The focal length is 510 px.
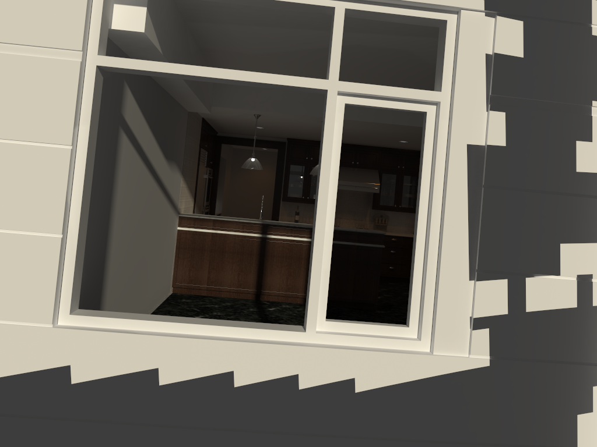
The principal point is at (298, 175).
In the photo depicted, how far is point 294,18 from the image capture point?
438cm

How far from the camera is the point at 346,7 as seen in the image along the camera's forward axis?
330 cm

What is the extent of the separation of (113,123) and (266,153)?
10.0 metres

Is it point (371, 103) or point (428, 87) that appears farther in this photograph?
point (428, 87)

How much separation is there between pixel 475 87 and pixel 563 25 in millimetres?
715

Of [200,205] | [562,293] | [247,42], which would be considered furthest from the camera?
[200,205]

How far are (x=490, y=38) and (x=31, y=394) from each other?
3558mm

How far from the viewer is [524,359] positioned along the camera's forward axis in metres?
3.26

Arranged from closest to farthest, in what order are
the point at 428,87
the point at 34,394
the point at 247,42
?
the point at 34,394 → the point at 247,42 → the point at 428,87

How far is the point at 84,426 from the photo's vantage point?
3.04 metres

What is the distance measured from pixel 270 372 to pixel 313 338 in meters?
0.34

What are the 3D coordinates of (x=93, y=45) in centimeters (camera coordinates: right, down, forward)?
(-127, -80, 319)

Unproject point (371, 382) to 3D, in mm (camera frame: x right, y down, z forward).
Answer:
(449, 1278, 3160)

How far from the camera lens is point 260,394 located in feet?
10.2

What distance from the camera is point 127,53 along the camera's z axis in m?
4.05

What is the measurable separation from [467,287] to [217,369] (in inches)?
64.3

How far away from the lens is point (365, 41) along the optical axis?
4830 millimetres

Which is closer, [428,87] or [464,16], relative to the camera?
[464,16]

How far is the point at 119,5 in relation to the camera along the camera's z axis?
3432 millimetres

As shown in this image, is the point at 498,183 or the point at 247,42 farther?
the point at 247,42

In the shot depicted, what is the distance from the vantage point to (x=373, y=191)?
9.87m

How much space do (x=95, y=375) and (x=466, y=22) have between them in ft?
10.4

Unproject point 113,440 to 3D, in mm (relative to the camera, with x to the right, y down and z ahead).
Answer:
(-1095, 1576, 3046)
